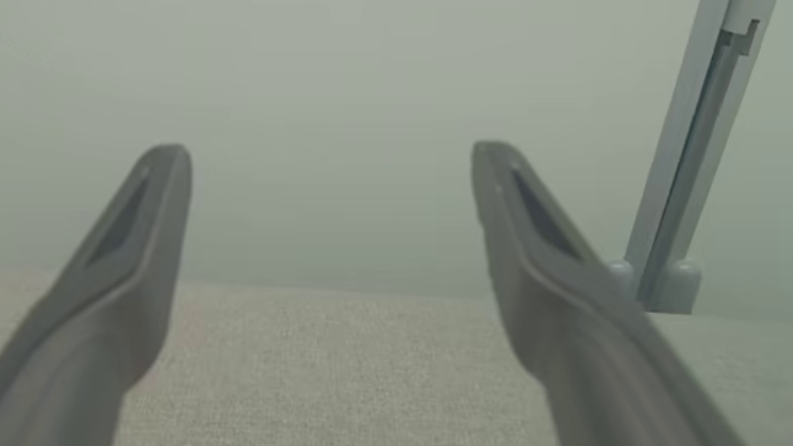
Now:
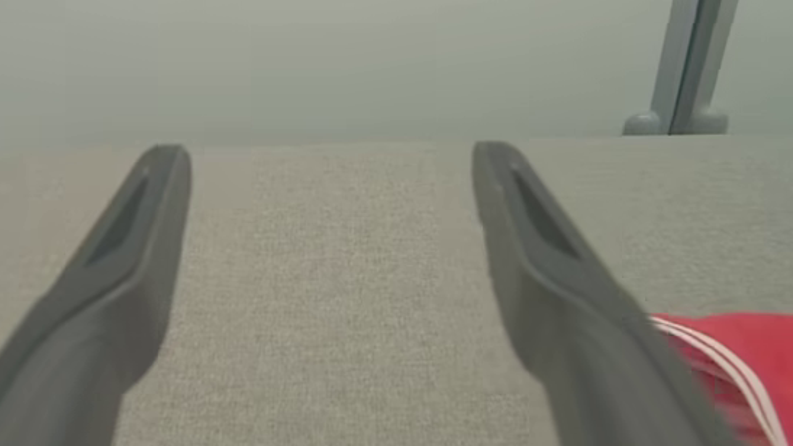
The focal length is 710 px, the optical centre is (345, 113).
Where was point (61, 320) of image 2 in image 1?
on the gripper
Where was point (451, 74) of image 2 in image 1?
[422, 205]
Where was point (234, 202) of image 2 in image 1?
[174, 378]
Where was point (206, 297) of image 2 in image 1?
out of view
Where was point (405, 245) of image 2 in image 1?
out of view
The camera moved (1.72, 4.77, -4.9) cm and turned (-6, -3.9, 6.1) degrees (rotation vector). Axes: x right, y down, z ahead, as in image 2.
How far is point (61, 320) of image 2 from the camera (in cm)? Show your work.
Match in image 1: it moves with the camera, so can't triangulate
Estimated depth ≈ 7.3 cm
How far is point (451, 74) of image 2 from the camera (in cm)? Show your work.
Match in image 1: (422, 205)
Lens distortion: small
With the camera's turn undone = (422, 205) rotated by (6, 3.9, -6.1) degrees = (476, 120)
Parallax in y = 120 − 74 = 46 px
Pixels from centre = 120 − 113 = 7 px
Depth = (focal length × move down − pixels from centre × move ahead) ÷ parallax = (710 × 4.77 − 7 × (-4.9)) ÷ 46 = (3386.7 − (-34.3)) ÷ 46 = 3421 ÷ 46 = 74.4 cm
